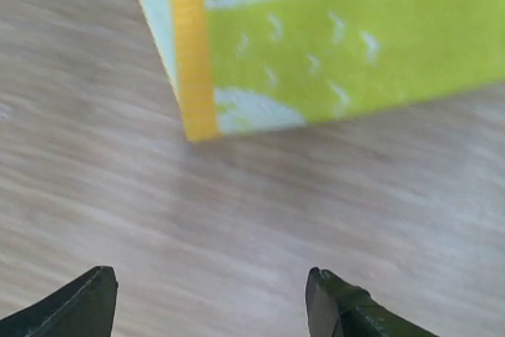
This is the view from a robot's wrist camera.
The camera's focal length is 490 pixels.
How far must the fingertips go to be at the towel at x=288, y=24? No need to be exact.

0.10 metres.

